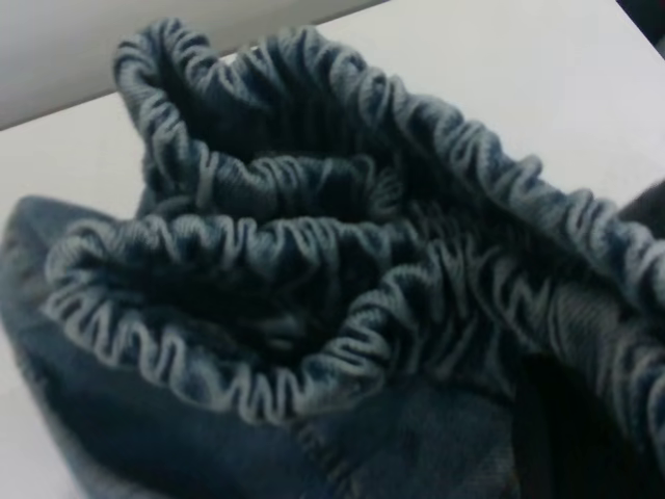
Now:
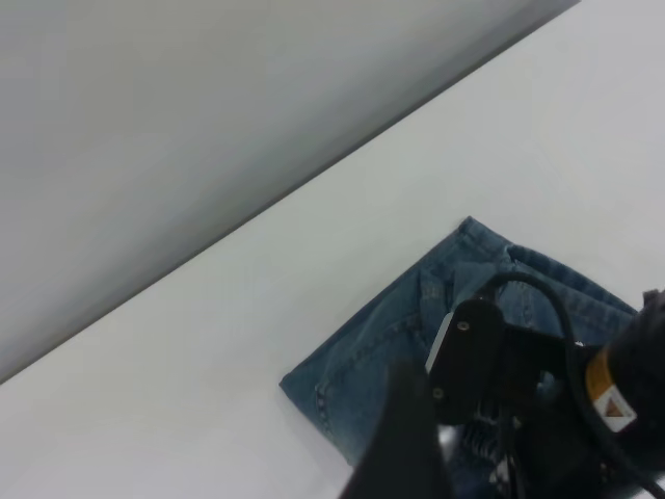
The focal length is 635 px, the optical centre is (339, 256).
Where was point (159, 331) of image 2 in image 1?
out of view
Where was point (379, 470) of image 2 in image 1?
on the gripper
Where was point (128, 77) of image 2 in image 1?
out of view
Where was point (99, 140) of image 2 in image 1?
out of view
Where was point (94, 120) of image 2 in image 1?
out of view
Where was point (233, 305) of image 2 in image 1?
[92, 179]
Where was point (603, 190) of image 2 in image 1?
[596, 167]
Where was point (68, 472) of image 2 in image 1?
out of view
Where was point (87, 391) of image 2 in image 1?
out of view
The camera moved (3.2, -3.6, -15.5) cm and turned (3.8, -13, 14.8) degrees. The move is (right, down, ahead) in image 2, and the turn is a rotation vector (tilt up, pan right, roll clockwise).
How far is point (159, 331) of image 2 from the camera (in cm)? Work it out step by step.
In image 1: out of view, so can't triangulate
Depth by eye ≈ 56.1 cm
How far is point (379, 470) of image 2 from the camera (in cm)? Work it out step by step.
In image 1: it moves with the camera, so can't triangulate
Depth by eye ≈ 8.8 cm
